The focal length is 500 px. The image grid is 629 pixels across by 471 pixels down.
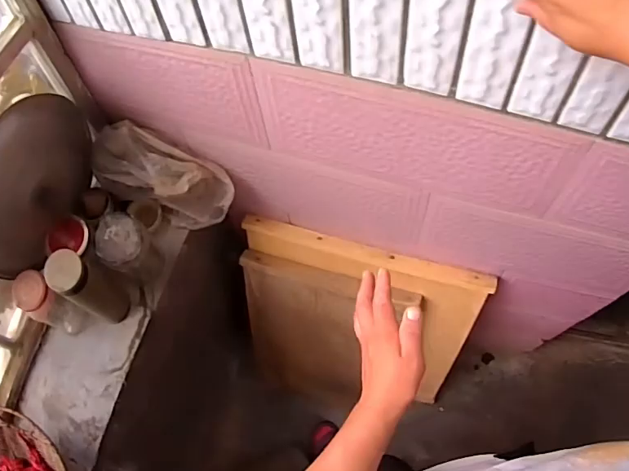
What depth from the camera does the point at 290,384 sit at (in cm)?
130.9

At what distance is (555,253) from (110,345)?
75.9 centimetres

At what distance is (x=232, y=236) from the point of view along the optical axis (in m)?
1.06

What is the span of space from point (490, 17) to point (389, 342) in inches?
12.66

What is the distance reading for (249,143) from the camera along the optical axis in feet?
2.43

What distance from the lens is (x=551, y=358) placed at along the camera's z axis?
133.4 cm

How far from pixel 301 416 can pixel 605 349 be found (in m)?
0.93

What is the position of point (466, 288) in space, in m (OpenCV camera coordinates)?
(0.269, 0.100, 0.870)

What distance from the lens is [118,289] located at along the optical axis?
76.6 centimetres

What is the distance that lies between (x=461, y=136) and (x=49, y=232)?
63.9 centimetres

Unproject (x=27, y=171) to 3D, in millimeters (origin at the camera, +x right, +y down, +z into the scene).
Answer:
(-433, -77, 658)

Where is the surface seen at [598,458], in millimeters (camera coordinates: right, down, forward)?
(198, 175, 298)

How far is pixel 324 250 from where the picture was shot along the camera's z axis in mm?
923

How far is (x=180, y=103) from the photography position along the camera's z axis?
2.311 ft

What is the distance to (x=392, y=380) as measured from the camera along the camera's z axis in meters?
0.47

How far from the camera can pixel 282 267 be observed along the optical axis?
37.98 inches
